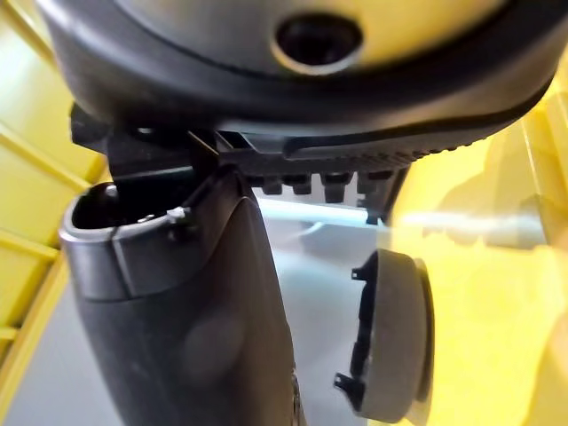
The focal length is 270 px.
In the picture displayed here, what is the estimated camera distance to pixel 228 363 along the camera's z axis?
0.208ft

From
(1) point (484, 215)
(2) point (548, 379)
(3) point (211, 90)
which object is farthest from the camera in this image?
(1) point (484, 215)

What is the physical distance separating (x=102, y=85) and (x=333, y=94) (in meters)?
0.050

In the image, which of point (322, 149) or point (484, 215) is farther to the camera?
point (484, 215)

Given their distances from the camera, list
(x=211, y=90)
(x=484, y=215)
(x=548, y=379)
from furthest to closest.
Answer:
(x=484, y=215), (x=548, y=379), (x=211, y=90)

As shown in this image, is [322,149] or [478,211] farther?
[478,211]

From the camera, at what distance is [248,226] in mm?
74

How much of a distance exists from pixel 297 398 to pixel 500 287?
9.9 centimetres

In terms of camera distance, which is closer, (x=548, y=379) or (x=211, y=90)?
(x=211, y=90)

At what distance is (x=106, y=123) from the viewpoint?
6.9cm

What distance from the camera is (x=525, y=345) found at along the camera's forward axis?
98 mm

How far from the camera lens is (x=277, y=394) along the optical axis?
0.081 metres

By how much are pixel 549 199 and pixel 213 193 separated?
4.88 inches

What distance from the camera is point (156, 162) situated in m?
0.065

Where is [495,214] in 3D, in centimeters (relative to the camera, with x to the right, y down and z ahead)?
(10.2, -0.1, 13.3)

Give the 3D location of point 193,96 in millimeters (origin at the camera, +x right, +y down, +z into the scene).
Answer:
(-21, -26, 57)

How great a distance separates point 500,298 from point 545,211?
41 mm

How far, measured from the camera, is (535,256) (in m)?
0.103

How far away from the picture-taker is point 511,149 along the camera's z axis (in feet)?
0.437

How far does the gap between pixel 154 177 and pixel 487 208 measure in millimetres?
156

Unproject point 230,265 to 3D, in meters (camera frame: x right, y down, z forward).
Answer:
(-0.014, 0.012, 0.063)

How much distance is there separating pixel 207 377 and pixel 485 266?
0.135 meters

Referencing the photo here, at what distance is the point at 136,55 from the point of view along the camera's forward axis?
53 mm
